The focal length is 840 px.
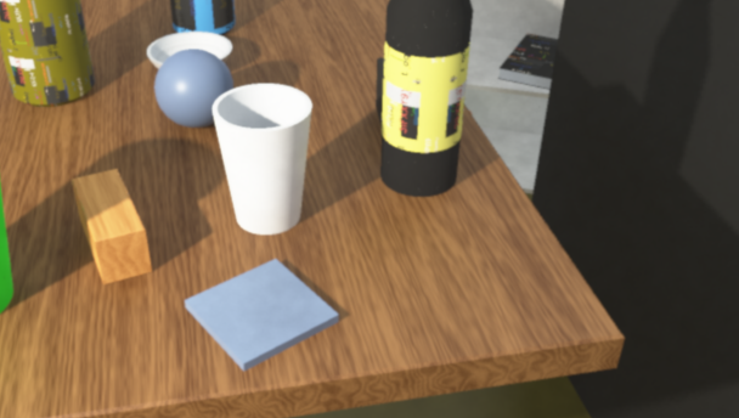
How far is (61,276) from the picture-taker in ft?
1.832

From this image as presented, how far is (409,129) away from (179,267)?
19.1 cm

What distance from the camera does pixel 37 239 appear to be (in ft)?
1.937

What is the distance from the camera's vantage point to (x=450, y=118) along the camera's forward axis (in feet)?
2.011

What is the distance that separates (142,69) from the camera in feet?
2.675

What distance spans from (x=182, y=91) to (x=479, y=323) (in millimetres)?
314

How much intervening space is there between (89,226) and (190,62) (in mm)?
196

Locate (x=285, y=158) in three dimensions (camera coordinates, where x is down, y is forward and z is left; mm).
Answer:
(-34, 563, 57)

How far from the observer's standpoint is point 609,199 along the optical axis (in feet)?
4.091

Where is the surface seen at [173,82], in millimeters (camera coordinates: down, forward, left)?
(-104, 681, 160)

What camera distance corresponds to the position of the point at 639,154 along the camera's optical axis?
1.150 meters

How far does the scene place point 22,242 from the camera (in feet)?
1.928

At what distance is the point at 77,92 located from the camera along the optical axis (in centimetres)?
75.1

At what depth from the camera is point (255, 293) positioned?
1.772 ft

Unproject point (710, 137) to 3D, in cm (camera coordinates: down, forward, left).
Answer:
(-8.2, 99.5, -39.2)
